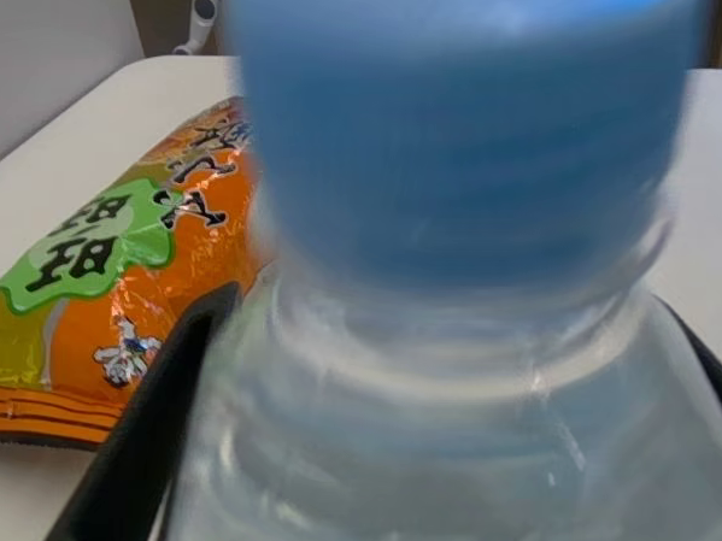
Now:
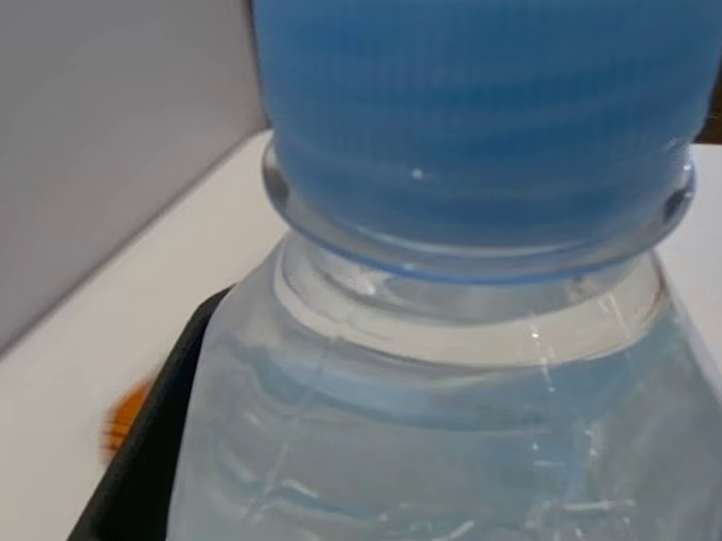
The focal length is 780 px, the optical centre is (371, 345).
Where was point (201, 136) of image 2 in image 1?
[61, 59]
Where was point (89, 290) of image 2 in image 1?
out of view
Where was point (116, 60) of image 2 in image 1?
out of view
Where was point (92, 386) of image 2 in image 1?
out of view
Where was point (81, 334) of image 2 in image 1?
out of view
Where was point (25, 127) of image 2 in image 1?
out of view
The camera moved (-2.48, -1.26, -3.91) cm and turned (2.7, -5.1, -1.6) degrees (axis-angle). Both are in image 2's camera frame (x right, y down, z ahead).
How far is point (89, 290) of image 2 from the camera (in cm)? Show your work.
Same point in image 1: out of view, so can't triangulate
Estimated depth ~ 44.6 cm
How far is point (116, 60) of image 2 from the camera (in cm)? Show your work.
Same point in image 1: out of view, so can't triangulate
Estimated depth ~ 45.0 cm
